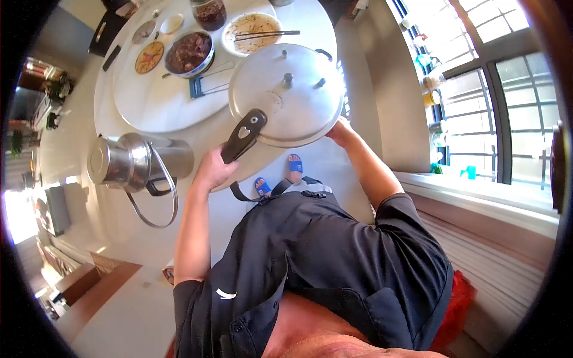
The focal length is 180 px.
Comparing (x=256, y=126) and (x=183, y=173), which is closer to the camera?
(x=256, y=126)

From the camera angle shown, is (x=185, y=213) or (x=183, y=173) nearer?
(x=185, y=213)

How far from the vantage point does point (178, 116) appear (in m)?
0.57

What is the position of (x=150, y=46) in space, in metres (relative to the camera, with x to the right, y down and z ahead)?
(-0.594, -0.537, 0.509)

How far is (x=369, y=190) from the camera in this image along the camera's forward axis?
43.1cm

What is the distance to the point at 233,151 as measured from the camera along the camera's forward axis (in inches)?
16.15

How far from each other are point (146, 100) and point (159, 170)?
0.43 metres

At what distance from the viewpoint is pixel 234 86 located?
404mm

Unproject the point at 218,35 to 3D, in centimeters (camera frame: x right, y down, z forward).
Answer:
(-26.3, -52.6, 55.0)

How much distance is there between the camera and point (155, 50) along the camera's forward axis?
20.39 inches

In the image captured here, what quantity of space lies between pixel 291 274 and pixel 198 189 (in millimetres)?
261

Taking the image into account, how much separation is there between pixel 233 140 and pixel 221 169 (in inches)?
2.87

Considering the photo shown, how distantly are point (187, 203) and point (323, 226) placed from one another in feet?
0.93

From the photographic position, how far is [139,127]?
1.908 feet

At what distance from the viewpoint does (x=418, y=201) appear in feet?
2.44

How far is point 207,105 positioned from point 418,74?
1.23m

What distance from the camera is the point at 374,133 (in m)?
1.52

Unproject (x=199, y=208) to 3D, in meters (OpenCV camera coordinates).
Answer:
(-0.180, 0.086, 0.352)

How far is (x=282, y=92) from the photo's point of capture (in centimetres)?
39.3

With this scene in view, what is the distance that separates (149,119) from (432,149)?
4.866ft
